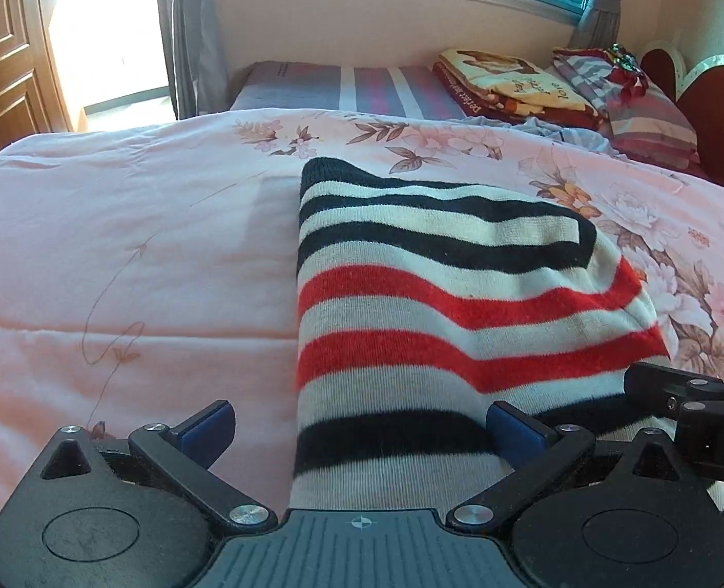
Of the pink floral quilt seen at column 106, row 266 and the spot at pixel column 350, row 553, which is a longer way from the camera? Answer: the pink floral quilt seen at column 106, row 266
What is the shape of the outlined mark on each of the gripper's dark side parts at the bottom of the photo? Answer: Each outlined mark is round, looking like an oval from this angle.
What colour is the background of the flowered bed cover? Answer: Pale pink
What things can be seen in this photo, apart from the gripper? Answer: Folded knit garment, beds, bedding, pillow, curtains, door
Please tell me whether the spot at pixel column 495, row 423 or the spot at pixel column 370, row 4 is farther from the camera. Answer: the spot at pixel column 370, row 4
